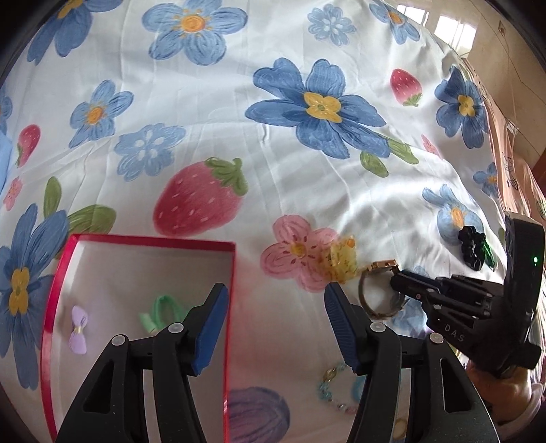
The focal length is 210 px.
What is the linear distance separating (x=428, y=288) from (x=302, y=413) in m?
0.152

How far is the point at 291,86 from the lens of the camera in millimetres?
325

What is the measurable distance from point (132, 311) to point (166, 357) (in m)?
0.135

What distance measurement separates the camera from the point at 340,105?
0.344 meters

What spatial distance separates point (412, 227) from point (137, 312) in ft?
1.029

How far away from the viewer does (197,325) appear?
7.6cm

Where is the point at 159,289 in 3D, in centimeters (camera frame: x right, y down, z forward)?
(-10.5, 5.0, 16.3)

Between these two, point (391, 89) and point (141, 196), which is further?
point (391, 89)

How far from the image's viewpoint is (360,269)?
193 mm

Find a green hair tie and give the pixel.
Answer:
[164,309]

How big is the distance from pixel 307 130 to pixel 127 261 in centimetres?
30.8

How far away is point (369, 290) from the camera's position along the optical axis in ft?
0.600

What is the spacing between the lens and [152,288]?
163 mm

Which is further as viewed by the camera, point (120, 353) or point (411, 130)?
point (411, 130)

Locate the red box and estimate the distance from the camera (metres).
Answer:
(153,241), 0.170 metres

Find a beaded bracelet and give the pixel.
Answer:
[325,384]

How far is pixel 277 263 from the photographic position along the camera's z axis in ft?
0.626

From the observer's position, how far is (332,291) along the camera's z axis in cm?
9.9

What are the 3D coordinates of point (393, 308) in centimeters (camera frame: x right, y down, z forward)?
(11.5, 7.4, 17.4)

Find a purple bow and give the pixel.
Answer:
(80, 329)

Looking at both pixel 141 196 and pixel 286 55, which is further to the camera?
pixel 286 55
